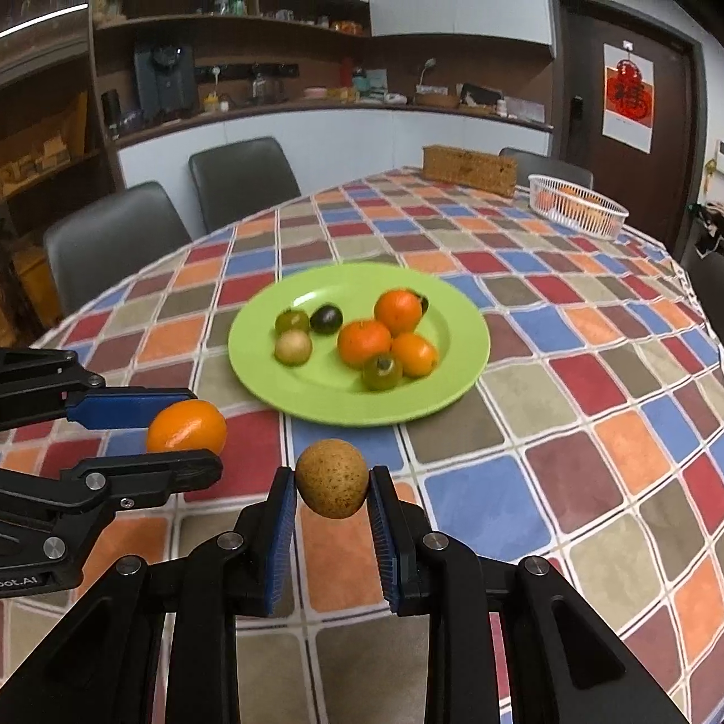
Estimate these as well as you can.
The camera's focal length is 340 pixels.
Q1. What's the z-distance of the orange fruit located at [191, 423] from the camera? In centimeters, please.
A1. ~12.3 cm

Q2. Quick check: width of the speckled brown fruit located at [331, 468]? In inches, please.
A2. ~1.0 in

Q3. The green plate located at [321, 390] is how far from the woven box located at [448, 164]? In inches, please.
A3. ~32.2 in

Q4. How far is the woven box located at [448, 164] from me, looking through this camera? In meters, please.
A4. ~0.728 m

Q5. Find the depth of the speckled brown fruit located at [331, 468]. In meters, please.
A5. ~0.111 m

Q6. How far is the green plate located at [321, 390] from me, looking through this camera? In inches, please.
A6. ~9.5 in

